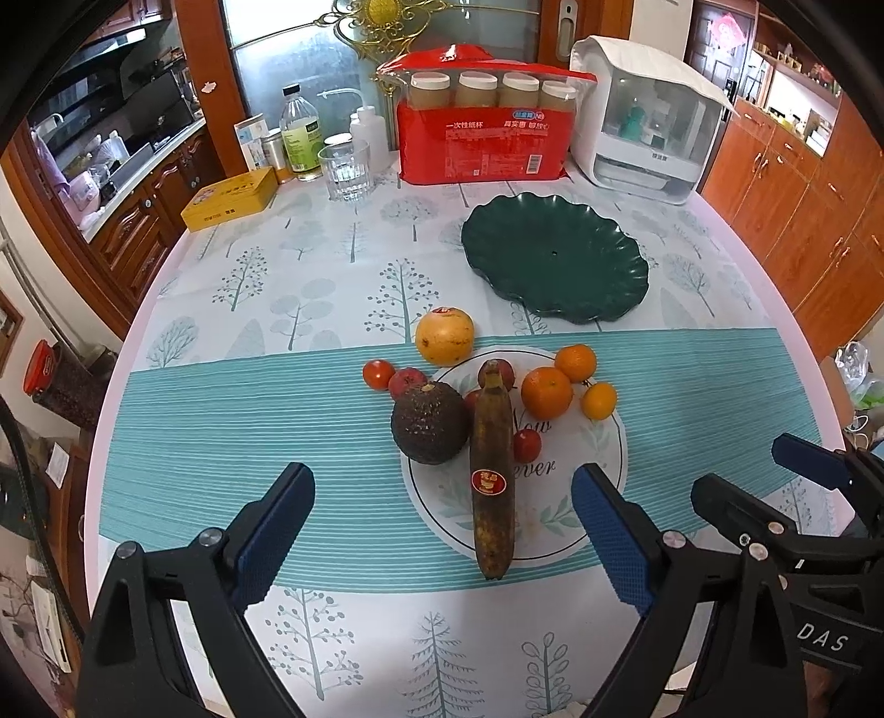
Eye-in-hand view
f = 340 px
[request] Does the dark green scalloped plate at column 563, row 260 lie farther from the camera than the dark avocado at column 431, row 417, or closer to it?
[reply] farther
[request] Toward which side of the frame must the white appliance at column 646, row 125 be moved to get to the dark avocado at column 431, row 417? Say left or right.
[reply] left
[request] Toward the white appliance at column 646, row 125, how far does the dark green scalloped plate at column 563, row 260 need to go in each camera direction: left/right, up/down, forward/back? A rough figure will do.
[reply] 20 centimetres right / 29 centimetres up / 0 centimetres back
